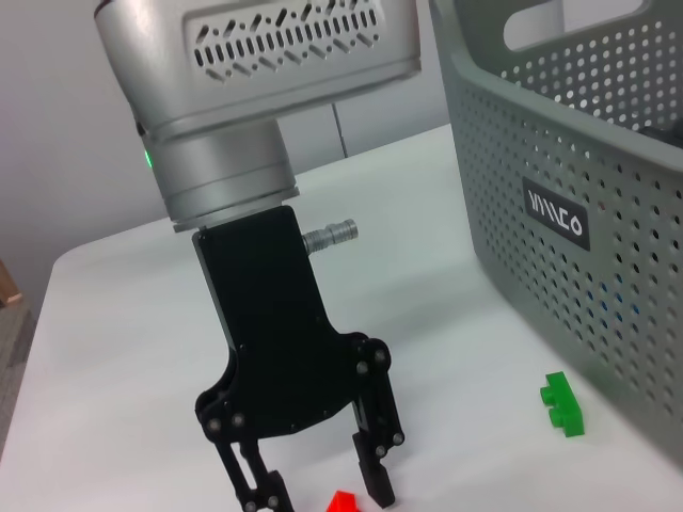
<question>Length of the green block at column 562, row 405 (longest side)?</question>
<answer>3 centimetres, roughly.</answer>
